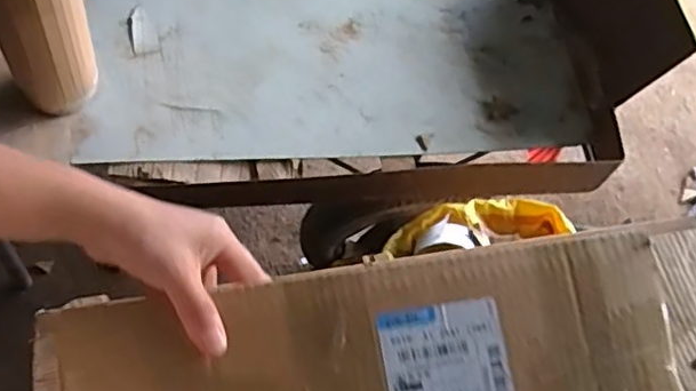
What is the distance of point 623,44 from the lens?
1.188 metres

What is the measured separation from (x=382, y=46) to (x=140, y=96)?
0.425m

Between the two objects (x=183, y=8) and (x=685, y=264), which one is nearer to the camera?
(x=685, y=264)

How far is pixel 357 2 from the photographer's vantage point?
1.222m

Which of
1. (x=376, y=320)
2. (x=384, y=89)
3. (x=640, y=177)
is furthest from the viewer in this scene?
(x=640, y=177)

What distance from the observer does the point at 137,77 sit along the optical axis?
1098 millimetres

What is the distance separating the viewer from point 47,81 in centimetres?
92.2

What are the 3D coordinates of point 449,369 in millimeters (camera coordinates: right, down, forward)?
(61, 107, 426)

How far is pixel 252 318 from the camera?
413mm

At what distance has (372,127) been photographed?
44.59 inches

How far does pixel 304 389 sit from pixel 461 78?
2.854 ft

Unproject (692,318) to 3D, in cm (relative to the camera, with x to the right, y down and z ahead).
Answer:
(30.1, 10.9, 64.0)

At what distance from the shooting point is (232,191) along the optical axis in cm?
98.8

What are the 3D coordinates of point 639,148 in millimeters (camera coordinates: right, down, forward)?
(669, -110, 1673)

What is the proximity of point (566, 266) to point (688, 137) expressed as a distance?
142.5cm

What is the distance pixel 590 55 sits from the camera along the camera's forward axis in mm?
1213

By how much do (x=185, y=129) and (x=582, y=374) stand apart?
2.555 feet

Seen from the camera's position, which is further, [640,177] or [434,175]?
[640,177]

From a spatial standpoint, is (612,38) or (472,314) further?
(612,38)

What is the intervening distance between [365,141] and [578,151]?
0.353m

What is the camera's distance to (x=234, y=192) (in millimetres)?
991

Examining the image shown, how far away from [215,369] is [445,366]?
0.460ft

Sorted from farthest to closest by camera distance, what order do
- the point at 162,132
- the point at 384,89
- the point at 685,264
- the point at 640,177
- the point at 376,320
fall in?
1. the point at 640,177
2. the point at 384,89
3. the point at 162,132
4. the point at 685,264
5. the point at 376,320
